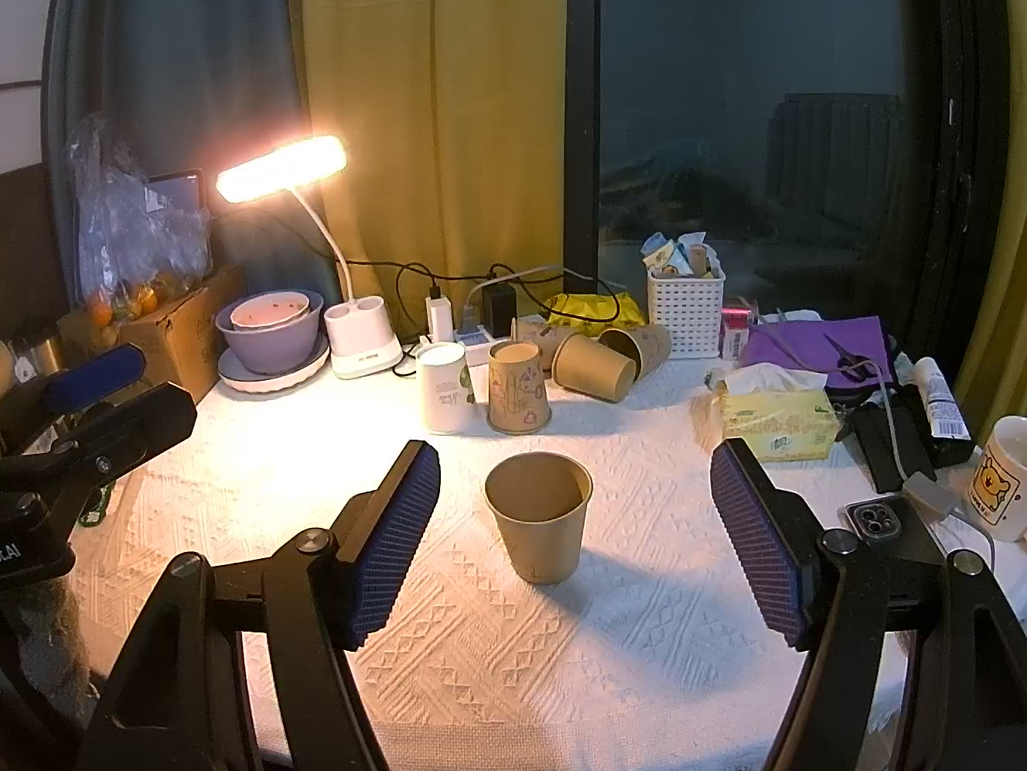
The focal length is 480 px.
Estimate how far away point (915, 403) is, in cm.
42.9
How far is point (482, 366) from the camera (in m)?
0.63
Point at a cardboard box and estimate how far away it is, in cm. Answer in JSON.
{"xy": [179, 340], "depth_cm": 45.0}
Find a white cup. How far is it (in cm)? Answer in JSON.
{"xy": [446, 393], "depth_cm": 47.9}
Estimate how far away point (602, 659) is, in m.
0.25
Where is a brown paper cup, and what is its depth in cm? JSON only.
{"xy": [536, 495], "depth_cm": 33.9}
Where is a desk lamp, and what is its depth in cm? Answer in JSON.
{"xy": [364, 344], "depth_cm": 62.4}
